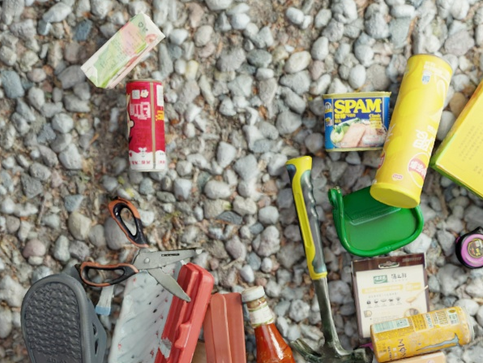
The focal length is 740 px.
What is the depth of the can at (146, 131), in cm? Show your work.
Edges: (143, 79), (148, 171)
Real size across the view ~ 13.6 cm
Size in the image = sqrt((148 - 143)**2 + (171 - 79)**2) = 92 px
Depth = focal length * real size / size in the image = 740 * 13.6 / 92 = 109.4 cm
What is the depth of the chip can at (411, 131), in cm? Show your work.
Edges: (432, 55), (391, 206)
Real size across the view ~ 22.4 cm
Size in the image = sqrt((432 - 391)**2 + (206 - 55)**2) = 156 px
Depth = focal length * real size / size in the image = 740 * 22.4 / 156 = 106.3 cm
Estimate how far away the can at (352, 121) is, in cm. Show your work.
Edges: (323, 119), (389, 119)
Real size across the view ~ 9.7 cm
Size in the image = 389 - 323 = 66 px
Depth = focal length * real size / size in the image = 740 * 9.7 / 66 = 108.8 cm
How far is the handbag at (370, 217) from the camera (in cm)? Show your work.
Edges: (333, 221), (424, 222)
Real size across the view ~ 13.5 cm
Size in the image = sqrt((424 - 333)**2 + (222 - 221)**2) = 91 px
Depth = focal length * real size / size in the image = 740 * 13.5 / 91 = 109.8 cm
